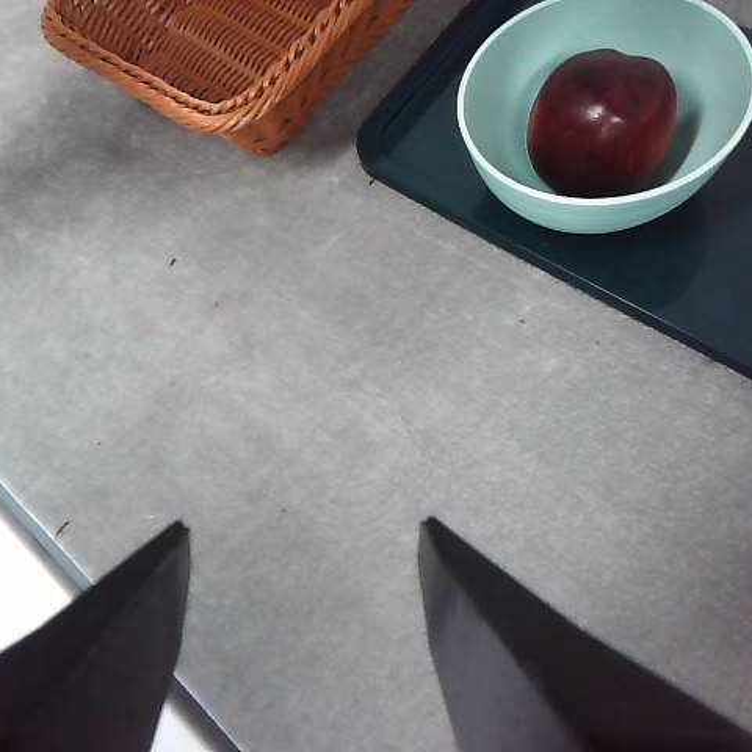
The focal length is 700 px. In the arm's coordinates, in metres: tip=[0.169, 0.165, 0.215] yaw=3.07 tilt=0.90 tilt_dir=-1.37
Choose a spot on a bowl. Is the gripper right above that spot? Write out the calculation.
Bowl: at (492, 143)
Spot straight below the gripper: (451, 660)
Offset right in the image ≈ 0.046 m
Offset up in the image ≈ 0.228 m
Image right, in the arm's axes = (cos(yaw), sin(yaw)) = (cos(3.07), sin(3.07)) = (-0.997, 0.072)
Image up, in the arm's axes = (-sin(yaw), cos(yaw)) = (-0.072, -0.997)
Move = offset right · image right + offset up · image up = 0.046 · (-0.997, 0.072) + 0.228 · (-0.072, -0.997) = (-0.062, -0.224) m
Target = tip + move = (0.169, 0.165) + (-0.062, -0.224) = (0.107, -0.059) m
Distance to move = √((-0.062)² + (-0.224)²) = 0.232 m
Lined up (within 0.02 m)? 0.232 ≥ 0.02, so no
